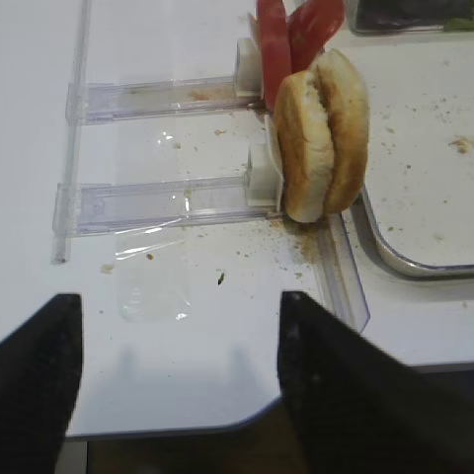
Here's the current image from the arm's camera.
how much to move the arm left or right and up or down so it lines up with the bun near 306,143
Answer in centimeters. Positive means right and down.
[6.8, -1.2]

I'd like the distance from the camera to the bun near 306,143. Answer in centimeters.
25.2

